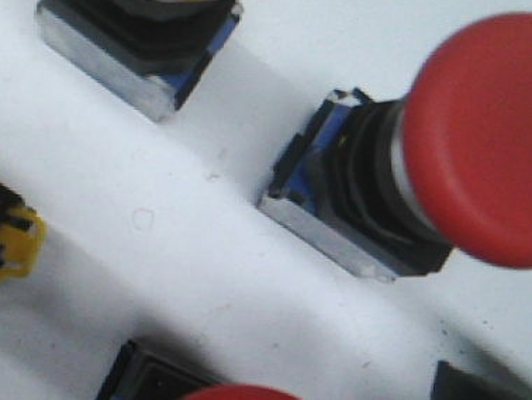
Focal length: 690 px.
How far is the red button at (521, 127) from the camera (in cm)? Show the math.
True size ≈ 3.8 cm
Edges: (521, 13), (521, 266)
Apparent size = 266 − 13 = 253 px
Depth = focal length × true size / apparent size = 690 × 3.8 / 253 = 10.4 cm
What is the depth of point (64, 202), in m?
0.163
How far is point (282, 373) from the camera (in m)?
0.172
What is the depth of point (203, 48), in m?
0.140
